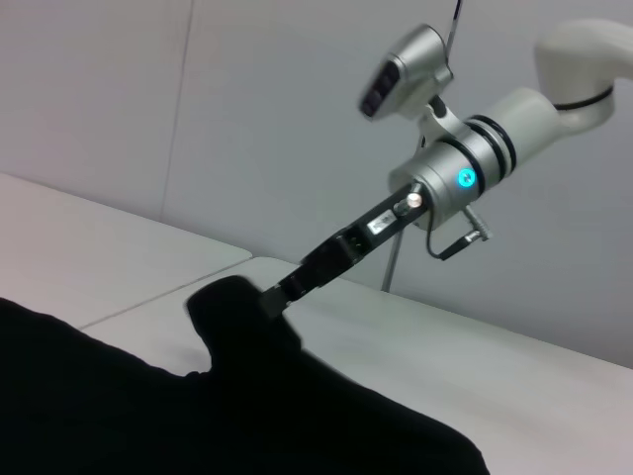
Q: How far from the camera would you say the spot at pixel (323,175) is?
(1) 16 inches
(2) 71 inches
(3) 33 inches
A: 3
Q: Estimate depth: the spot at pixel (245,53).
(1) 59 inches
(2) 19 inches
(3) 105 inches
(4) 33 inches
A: 4
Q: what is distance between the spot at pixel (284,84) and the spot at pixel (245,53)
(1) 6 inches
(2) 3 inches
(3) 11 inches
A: 2
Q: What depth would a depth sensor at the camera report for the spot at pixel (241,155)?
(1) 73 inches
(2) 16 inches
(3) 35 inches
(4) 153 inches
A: 3
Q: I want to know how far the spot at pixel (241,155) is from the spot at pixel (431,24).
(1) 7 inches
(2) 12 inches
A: 2
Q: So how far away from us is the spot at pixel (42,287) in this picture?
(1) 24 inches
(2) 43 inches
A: 1
